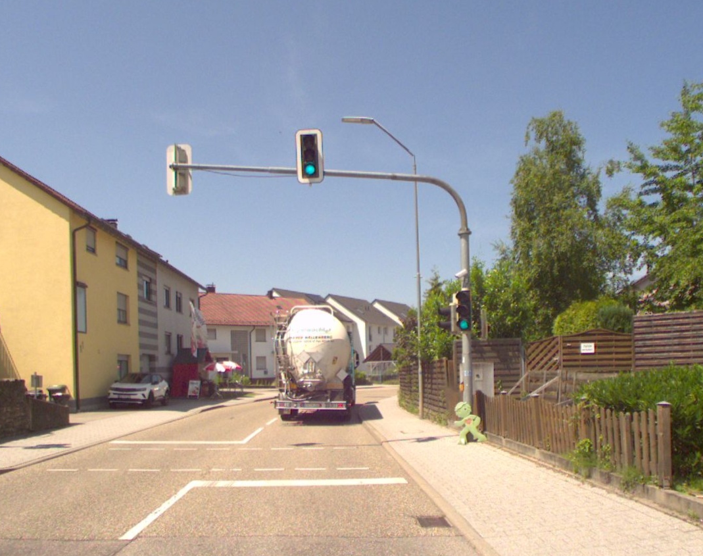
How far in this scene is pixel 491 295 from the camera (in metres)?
17.6

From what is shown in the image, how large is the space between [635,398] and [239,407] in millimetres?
25537

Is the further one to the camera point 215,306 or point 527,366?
point 215,306

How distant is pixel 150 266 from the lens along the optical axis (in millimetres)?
35379

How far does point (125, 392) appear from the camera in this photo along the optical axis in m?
25.7

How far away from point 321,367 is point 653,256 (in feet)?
53.6

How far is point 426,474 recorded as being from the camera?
9.40m

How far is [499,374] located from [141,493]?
11.1 metres

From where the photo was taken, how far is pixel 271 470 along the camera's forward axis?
10.3 meters

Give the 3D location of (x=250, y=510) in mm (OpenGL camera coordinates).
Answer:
(-1191, -2681, -7100)

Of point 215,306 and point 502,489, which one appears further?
point 215,306

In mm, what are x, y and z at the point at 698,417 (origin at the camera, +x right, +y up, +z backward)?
(3537, -1433, -6571)

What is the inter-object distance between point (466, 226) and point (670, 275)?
16170 millimetres

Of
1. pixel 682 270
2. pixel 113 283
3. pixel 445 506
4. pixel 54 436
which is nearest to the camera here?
pixel 445 506

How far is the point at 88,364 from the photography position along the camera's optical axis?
25255 mm

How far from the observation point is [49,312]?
24013 mm

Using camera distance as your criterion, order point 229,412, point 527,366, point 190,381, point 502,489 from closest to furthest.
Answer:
1. point 502,489
2. point 527,366
3. point 229,412
4. point 190,381

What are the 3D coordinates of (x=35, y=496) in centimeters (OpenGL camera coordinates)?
(-417, -283, -788)

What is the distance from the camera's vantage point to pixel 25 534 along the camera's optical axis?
598 centimetres

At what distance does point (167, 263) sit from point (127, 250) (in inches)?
351

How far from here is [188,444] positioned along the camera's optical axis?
14289mm

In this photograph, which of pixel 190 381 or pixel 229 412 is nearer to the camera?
pixel 229 412

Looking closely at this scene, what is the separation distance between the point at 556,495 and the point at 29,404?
13.7m
